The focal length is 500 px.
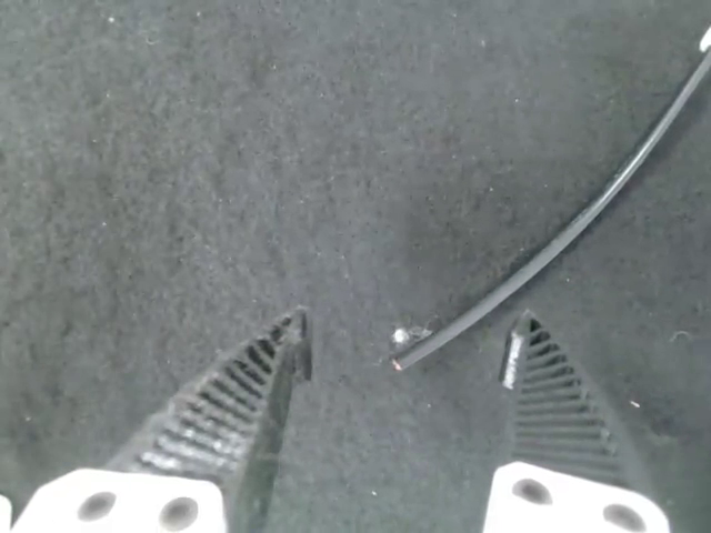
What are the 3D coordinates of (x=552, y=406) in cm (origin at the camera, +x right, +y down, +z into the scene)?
(3.8, 2.8, 9.6)

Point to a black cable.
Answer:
(556, 245)

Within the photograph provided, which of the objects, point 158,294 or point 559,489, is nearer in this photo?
point 559,489

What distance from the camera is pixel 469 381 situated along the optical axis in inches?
6.31

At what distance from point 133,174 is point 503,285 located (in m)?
0.128

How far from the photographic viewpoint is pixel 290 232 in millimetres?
166

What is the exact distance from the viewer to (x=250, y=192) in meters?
0.167

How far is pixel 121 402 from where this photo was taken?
17.6 cm

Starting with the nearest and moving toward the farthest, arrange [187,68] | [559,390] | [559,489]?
1. [559,489]
2. [559,390]
3. [187,68]

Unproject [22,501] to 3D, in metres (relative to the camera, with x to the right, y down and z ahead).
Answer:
(-0.118, 0.088, 0.182)

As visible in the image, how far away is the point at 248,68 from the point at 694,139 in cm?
14.1

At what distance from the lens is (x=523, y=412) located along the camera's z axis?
0.096 m

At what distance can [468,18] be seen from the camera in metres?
0.159

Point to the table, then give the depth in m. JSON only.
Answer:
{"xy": [168, 133], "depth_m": 0.171}

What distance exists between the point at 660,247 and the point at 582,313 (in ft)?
0.100

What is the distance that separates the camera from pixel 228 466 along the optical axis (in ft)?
0.277

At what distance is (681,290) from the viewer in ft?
0.503

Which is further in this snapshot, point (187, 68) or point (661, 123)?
point (187, 68)

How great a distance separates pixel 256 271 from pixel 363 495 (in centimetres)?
8.2
